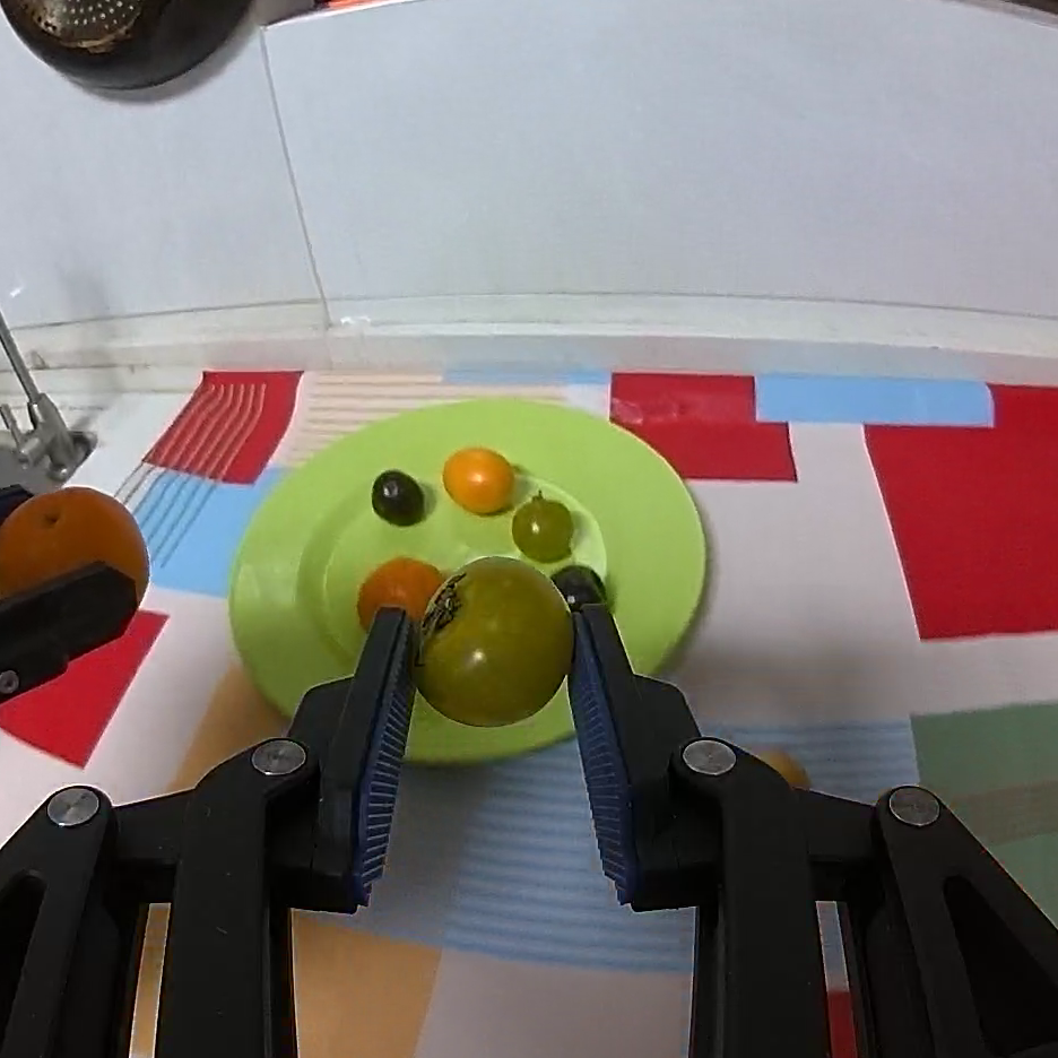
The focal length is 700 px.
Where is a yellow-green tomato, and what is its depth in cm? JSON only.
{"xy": [499, 644], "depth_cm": 10.6}
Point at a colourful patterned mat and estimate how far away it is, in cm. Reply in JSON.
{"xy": [988, 519], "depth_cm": 29.4}
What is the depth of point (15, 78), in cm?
37.1
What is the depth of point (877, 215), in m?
0.33
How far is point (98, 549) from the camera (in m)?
0.14
